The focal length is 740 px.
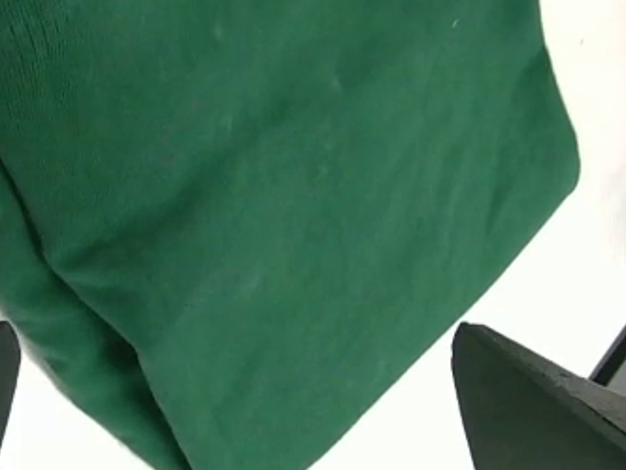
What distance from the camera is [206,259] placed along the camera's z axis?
20.6cm

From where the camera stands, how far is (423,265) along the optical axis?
0.281 m

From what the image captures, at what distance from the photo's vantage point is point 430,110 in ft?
0.862

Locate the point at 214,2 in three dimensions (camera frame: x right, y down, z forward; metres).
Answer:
(-0.024, -0.056, 0.179)

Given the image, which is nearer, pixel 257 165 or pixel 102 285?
pixel 102 285

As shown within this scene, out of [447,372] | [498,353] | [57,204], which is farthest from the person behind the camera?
[447,372]

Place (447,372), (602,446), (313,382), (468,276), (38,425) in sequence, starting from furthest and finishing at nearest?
(447,372)
(468,276)
(313,382)
(38,425)
(602,446)

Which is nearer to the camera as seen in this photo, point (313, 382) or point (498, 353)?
point (498, 353)

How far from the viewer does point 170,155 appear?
18.4cm

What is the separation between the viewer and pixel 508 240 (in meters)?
0.312

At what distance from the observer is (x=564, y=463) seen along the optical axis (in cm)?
10.3

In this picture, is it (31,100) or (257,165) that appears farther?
(257,165)

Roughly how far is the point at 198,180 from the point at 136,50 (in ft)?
0.137

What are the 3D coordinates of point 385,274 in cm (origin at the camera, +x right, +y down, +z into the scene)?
(2.5, 1.4, 26.7)

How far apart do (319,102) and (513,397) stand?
0.124m

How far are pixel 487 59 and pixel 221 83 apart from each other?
0.128 metres

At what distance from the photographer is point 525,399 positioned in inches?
4.57

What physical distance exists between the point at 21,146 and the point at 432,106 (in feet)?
0.510

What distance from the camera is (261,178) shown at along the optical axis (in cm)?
21.4

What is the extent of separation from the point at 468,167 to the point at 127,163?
0.507 ft

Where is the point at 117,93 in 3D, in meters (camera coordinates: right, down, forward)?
(-0.044, -0.032, 0.164)

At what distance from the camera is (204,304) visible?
0.682 feet

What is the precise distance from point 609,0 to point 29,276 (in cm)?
30.2
